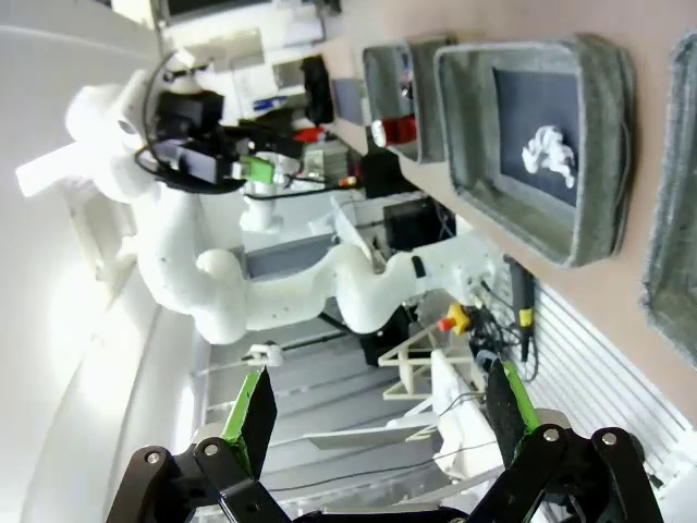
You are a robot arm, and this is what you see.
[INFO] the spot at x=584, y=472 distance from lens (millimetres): 80
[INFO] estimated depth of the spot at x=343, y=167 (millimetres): 2301
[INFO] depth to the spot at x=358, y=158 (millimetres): 2001
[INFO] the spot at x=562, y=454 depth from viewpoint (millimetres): 83
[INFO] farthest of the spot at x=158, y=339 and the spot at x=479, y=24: spot at x=158, y=339
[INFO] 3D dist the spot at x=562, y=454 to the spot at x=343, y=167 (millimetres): 2315
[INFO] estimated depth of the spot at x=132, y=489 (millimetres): 78
